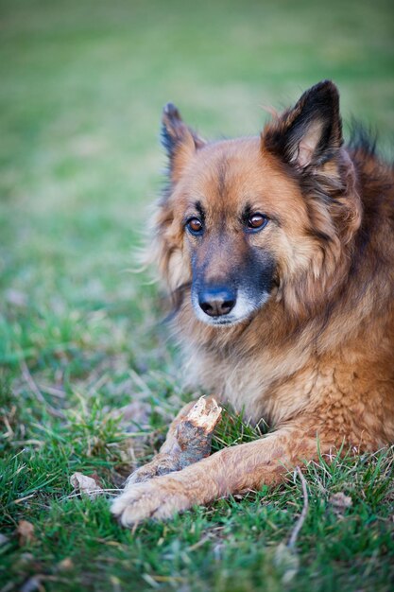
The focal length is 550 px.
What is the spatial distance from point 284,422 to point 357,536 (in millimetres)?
823

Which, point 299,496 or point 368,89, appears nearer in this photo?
point 299,496

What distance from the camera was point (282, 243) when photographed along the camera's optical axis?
9.85ft

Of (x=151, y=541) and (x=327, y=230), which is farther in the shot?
(x=327, y=230)

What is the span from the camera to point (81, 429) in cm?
338

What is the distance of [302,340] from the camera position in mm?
3020

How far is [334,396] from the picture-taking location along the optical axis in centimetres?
285

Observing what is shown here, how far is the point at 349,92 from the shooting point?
12.7 m

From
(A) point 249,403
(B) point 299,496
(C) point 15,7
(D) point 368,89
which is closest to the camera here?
(B) point 299,496

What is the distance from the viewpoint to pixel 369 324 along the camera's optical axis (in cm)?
290

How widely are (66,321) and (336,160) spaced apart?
106 inches

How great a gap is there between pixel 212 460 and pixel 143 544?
0.55m

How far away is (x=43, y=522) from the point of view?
2455mm

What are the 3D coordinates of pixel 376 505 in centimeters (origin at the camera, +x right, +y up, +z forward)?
(83, -96, 251)

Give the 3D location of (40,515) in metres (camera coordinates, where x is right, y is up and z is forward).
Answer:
(-0.74, -1.03, 2.56)

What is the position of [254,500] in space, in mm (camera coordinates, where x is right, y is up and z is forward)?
(283, -1004, 2676)

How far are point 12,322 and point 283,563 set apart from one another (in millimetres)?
3654

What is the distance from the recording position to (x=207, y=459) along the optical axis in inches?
106

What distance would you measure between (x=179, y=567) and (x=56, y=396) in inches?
83.9

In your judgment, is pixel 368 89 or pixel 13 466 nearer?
pixel 13 466

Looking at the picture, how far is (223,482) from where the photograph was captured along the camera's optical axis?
2.63 m

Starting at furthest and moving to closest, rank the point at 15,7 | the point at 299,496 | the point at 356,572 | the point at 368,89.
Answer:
the point at 15,7 > the point at 368,89 > the point at 299,496 > the point at 356,572

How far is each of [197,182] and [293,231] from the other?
0.65 meters
